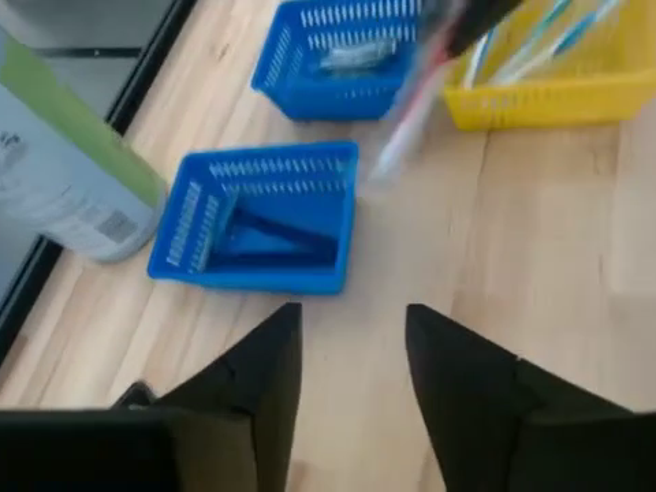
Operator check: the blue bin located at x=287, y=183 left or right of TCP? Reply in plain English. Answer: Relative to the gripper, the blue bin located at x=287, y=183 is on the left.
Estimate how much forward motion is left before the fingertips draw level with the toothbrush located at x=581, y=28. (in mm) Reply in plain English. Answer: The approach depth from the fingertips to the toothbrush located at x=581, y=28 is about 273 mm.
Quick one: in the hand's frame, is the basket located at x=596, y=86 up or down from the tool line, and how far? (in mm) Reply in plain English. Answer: The up/down move of the end effector in its own frame that lines it up with the basket located at x=596, y=86 is 58 mm up.
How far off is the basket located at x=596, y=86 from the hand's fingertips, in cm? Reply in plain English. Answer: The gap from the gripper tips to the basket located at x=596, y=86 is around 29.0 cm.
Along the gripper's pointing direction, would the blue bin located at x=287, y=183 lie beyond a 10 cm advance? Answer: Yep.
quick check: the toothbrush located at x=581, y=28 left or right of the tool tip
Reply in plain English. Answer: To grasp the toothbrush located at x=581, y=28, the jaws have to slide right.
